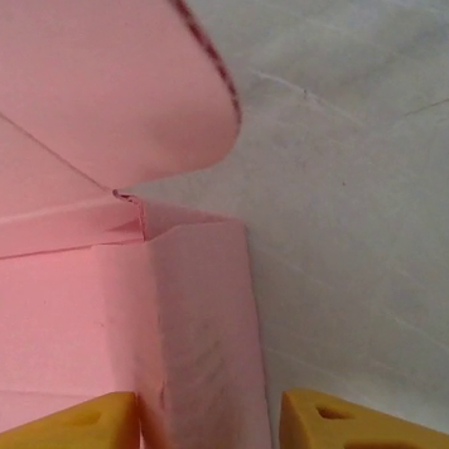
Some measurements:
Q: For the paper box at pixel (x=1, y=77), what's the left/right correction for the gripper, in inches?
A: Roughly 0.9 in to the left.
